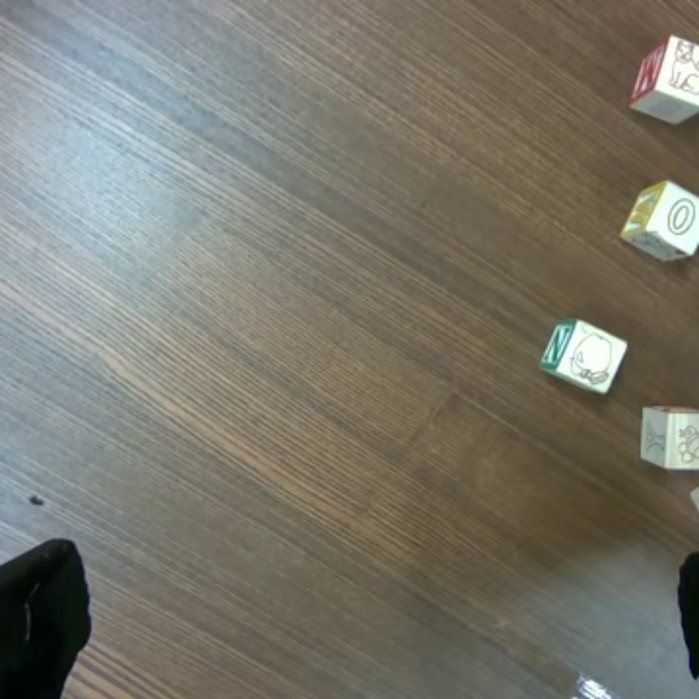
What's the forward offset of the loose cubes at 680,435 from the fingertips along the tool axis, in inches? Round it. 8 inches
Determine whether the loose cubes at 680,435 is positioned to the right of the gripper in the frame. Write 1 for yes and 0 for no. 1
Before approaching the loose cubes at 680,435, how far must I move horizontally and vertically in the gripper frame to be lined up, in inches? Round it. right: 6 inches; down: 5 inches
